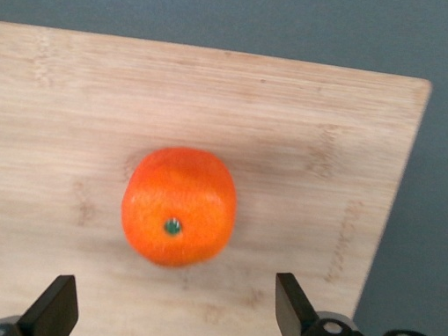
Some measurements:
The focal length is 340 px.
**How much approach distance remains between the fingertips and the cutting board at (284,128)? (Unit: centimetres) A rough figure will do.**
6 cm ahead.

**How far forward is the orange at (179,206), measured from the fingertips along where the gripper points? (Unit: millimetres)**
16 mm ahead.

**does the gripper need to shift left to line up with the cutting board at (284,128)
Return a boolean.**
False

